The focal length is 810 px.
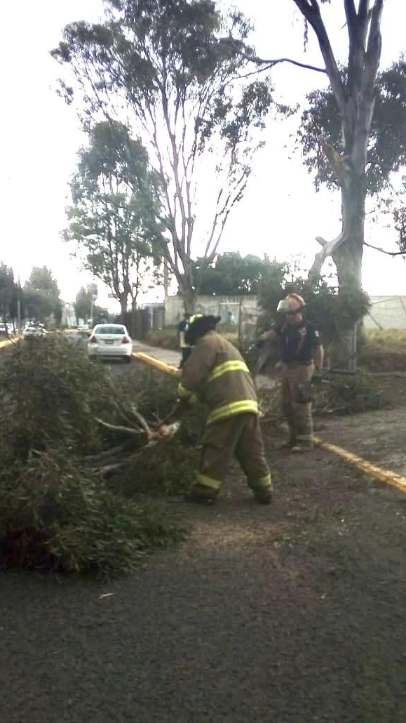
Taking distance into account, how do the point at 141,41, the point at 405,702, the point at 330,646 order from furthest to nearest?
the point at 141,41, the point at 330,646, the point at 405,702

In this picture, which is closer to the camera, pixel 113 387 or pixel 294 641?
pixel 294 641

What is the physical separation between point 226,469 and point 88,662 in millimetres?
3043

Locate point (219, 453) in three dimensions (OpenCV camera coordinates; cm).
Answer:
(13, 73, 647)

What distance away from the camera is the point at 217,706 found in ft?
10.6

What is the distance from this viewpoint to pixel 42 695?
3.37 meters

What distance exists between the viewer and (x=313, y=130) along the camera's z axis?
1935 centimetres

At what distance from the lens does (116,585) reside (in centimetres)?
481

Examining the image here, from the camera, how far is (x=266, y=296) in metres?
13.1

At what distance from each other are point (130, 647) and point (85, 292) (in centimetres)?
6558

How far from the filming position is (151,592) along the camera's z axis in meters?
4.66

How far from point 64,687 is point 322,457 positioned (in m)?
5.53

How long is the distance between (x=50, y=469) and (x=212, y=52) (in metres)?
17.9

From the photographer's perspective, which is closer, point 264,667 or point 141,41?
point 264,667

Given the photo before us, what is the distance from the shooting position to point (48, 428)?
6.08m

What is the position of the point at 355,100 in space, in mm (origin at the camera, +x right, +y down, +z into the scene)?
(2954, -5050, 15991)

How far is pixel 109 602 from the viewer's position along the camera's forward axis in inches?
178

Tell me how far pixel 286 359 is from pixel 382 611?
16.3 ft

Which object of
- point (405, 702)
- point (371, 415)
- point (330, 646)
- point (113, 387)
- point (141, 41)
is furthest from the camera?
point (141, 41)

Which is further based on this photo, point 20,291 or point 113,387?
point 20,291

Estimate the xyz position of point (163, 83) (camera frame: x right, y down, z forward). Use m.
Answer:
(-1.16, -8.02, 23.89)

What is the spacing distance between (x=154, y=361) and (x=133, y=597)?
19.3 meters

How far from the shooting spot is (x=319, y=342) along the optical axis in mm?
9147
